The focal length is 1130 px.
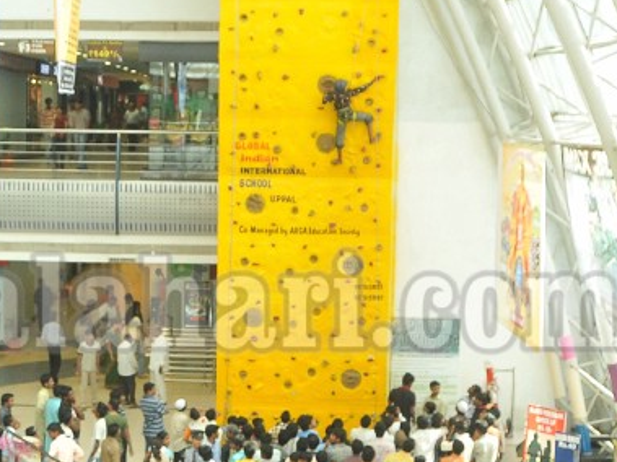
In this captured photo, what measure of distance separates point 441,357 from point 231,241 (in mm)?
4058

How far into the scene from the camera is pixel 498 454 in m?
13.6

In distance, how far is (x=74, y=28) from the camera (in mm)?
11430

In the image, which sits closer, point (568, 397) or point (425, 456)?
point (425, 456)

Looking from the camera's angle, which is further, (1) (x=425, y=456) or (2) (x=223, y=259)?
(2) (x=223, y=259)

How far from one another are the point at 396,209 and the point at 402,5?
3390 mm

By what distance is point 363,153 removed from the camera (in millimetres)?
17316

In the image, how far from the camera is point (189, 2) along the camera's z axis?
20281 millimetres

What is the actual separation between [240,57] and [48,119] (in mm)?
9808

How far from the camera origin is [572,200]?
16.9 metres

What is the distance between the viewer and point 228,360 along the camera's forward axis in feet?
56.3

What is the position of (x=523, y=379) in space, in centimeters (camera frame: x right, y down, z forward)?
(343, 238, 1896)

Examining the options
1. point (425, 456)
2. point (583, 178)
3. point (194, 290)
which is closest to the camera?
point (425, 456)

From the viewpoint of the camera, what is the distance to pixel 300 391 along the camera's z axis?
1727 cm

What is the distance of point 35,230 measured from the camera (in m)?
18.6

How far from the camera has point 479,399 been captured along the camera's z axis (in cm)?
1513

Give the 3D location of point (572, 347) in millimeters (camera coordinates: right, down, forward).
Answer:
(3818, 1675, 17209)

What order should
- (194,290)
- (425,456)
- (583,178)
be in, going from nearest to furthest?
(425,456)
(583,178)
(194,290)

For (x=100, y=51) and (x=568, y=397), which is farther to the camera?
(x=100, y=51)

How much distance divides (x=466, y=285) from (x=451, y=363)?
4.21 feet

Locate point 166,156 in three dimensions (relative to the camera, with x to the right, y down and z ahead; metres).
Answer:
(-2.39, -1.25, 18.84)

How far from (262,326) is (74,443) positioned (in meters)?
5.81

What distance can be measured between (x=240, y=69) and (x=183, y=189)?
2.66 m
